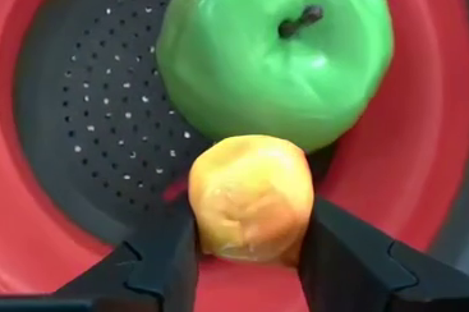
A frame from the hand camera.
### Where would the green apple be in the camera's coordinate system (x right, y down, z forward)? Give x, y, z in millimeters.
[17, -30, 117]

